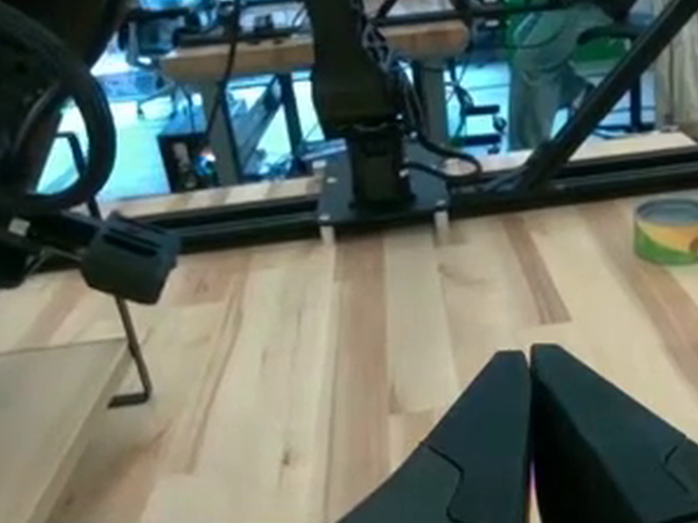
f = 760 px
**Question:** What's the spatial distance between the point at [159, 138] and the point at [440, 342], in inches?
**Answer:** 88.9in

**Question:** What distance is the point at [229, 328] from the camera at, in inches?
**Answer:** 23.1in

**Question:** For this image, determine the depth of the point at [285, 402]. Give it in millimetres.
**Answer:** 487mm

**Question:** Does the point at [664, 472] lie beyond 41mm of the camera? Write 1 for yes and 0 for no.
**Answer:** 1

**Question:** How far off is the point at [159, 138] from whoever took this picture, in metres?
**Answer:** 2.625m

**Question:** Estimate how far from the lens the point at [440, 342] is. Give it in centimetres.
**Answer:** 52.2cm

